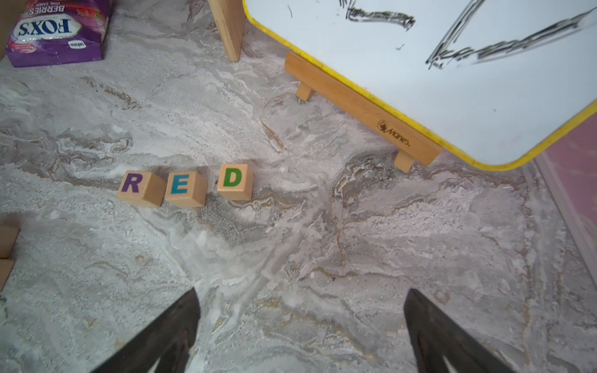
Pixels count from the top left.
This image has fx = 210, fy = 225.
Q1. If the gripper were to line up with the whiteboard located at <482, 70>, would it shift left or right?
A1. Right.

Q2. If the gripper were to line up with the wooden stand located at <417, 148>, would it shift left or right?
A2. Right.

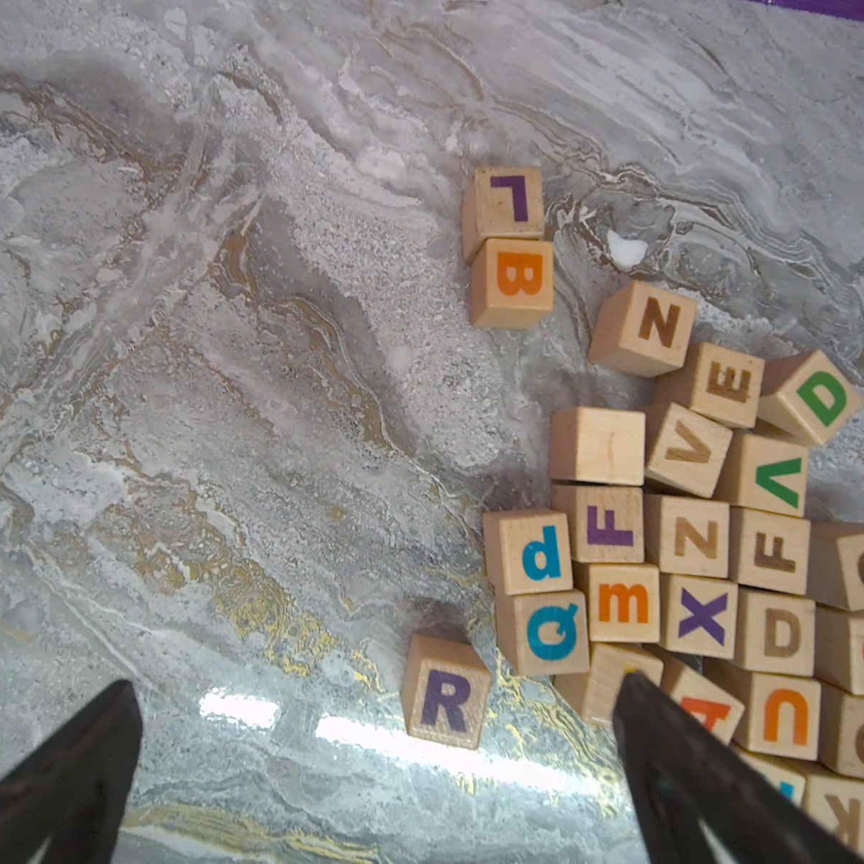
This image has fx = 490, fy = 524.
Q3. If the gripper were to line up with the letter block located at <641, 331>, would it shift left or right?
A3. Right.

